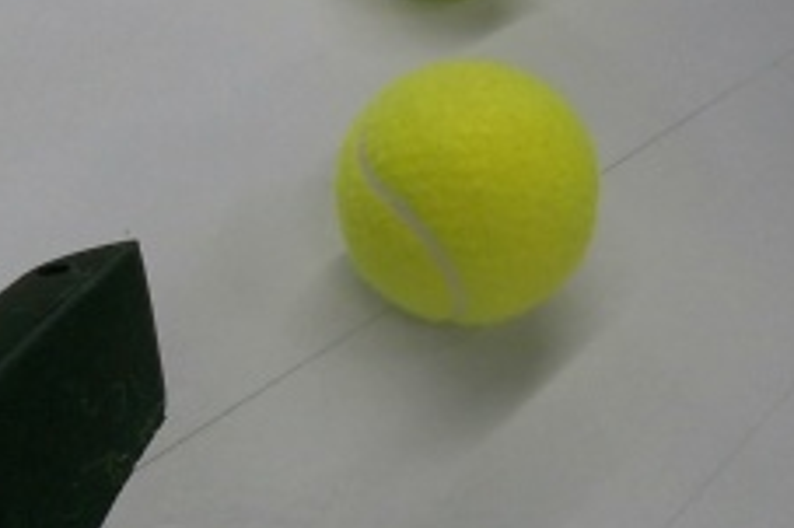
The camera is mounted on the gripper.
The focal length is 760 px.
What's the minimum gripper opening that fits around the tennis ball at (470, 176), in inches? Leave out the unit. 2.4
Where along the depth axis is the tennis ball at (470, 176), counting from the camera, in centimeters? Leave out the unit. 16.4
